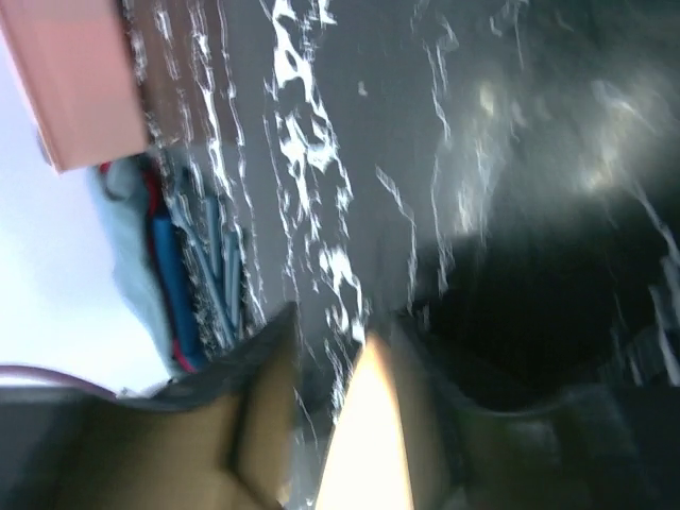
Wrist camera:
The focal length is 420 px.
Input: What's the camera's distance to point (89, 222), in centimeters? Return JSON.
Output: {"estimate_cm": 65.6}
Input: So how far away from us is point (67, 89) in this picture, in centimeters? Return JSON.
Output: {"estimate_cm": 33.6}
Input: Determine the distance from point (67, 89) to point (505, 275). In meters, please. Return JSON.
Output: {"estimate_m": 0.381}
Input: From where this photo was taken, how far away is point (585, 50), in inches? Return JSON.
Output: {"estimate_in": 2.9}
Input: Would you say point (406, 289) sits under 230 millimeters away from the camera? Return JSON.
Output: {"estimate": true}
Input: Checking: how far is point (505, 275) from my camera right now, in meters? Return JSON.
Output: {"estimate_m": 0.105}
